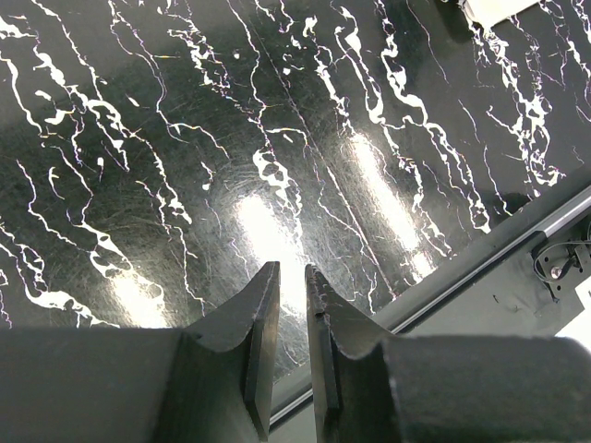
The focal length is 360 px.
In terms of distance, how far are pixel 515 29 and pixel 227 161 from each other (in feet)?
1.23

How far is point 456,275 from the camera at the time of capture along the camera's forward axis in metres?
0.40

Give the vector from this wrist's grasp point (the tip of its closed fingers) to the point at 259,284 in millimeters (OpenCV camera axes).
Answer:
(-10, -1, -37)

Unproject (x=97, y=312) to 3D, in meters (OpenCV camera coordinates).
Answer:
(-0.171, 0.075, 0.307)

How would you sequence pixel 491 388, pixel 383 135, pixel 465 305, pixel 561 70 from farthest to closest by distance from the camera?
pixel 561 70 > pixel 465 305 > pixel 383 135 > pixel 491 388

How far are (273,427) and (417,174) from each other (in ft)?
0.97

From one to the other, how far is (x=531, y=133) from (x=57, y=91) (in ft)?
1.63

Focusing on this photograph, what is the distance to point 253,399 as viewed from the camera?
64mm

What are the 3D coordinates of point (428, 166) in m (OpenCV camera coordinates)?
(0.142, -0.063, 0.390)

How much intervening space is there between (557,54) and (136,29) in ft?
1.56

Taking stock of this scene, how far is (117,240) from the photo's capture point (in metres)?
0.31

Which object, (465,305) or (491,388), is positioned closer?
(491,388)

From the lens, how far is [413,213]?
386mm

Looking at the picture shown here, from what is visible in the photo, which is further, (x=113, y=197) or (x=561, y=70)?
(x=561, y=70)

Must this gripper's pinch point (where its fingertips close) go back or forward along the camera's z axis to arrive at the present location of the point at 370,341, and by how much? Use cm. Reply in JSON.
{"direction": "back", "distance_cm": 7.8}

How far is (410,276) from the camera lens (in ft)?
1.27

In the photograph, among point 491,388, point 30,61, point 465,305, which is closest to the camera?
point 491,388

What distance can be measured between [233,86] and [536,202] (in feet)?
1.24

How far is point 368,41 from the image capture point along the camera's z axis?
36.9cm

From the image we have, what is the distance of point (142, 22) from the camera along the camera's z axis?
0.31m

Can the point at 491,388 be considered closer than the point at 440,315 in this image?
Yes

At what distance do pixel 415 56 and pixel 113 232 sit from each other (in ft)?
1.15

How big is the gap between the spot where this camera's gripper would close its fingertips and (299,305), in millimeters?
213

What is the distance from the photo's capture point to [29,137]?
29.1 centimetres

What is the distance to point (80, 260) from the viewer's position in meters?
0.30

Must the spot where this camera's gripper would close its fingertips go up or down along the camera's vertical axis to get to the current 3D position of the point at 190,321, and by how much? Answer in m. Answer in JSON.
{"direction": "down", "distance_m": 0.069}

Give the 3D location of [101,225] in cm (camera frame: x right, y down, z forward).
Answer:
(-16.8, 0.1, 30.6)
